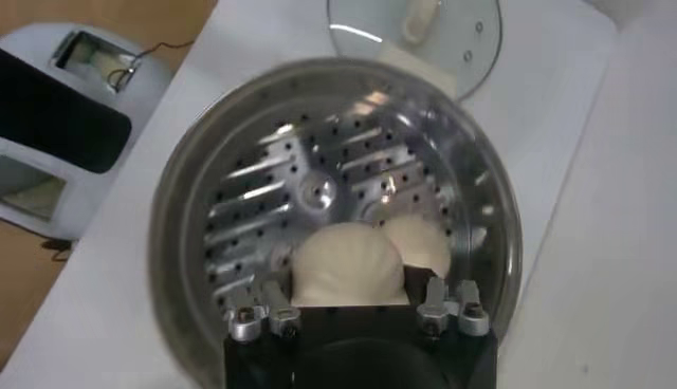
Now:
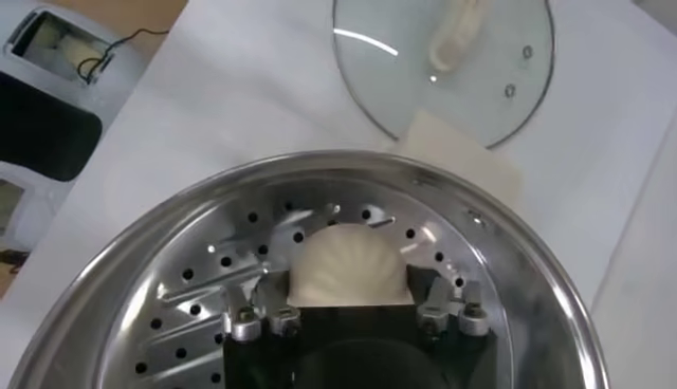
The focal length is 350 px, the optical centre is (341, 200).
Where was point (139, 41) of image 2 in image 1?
[160, 54]
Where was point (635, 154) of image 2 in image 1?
[574, 103]
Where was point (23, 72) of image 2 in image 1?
[65, 82]
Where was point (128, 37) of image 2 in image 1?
[151, 50]
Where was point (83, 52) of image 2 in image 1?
[110, 65]
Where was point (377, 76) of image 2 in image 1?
[362, 49]
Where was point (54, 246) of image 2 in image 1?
[126, 183]
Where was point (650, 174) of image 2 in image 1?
[587, 118]
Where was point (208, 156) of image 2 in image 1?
hidden
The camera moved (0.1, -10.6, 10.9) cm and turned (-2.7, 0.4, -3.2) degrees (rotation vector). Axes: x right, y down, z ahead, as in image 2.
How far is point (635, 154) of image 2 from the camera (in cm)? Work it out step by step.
Same point in image 1: (574, 103)
Lens distortion: small
Without the rotation = (574, 103) rotated by (2.7, -0.4, 3.2) degrees = (579, 99)
Disparity in x = 579 − 635 = -56 px
Pixels from centre = 579 − 341 = 238 px
Depth = (focal length × move right − pixels from centre × move ahead) ÷ disparity = (350 × 0.1 − 238 × 10.9) ÷ (-56) = (35 − 2594.2) ÷ (-56) = -2559.2 ÷ (-56) = 45.7 cm
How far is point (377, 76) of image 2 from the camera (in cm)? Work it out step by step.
Same point in image 1: (362, 49)
Lens distortion: small
Without the rotation = (362, 49) rotated by (2.7, -0.4, 3.2) degrees = (369, 30)
Disparity in y = 30 − 76 = -46 px
Pixels from centre = 30 − 200 = -170 px
Depth = (focal length × move down − pixels from centre × move ahead) ÷ disparity = (350 × (-10.6) − (-170) × 10.9) ÷ (-46) = (-3710 − (-1853)) ÷ (-46) = -1857 ÷ (-46) = 40.4 cm
